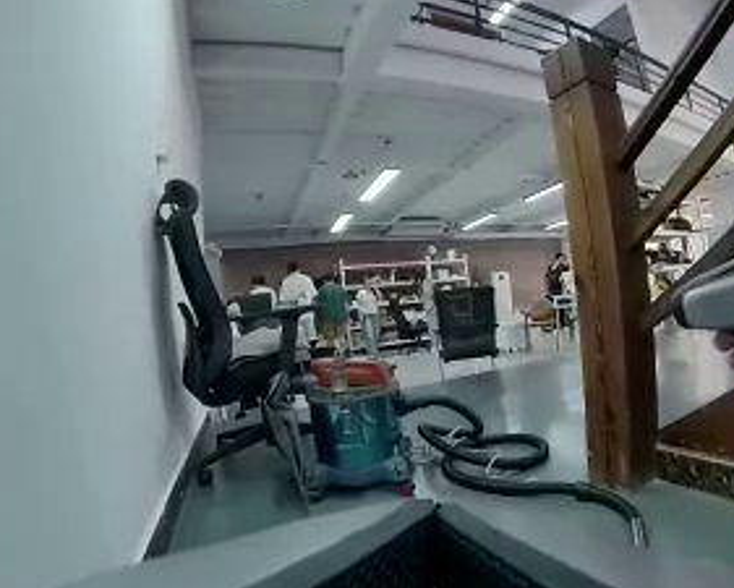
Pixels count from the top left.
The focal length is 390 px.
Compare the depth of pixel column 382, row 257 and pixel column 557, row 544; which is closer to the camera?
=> Pixel column 557, row 544.
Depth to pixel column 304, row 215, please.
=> 6.2 metres.
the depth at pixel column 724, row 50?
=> 1.5 metres.
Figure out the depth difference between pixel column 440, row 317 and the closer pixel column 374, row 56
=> 0.6 metres.
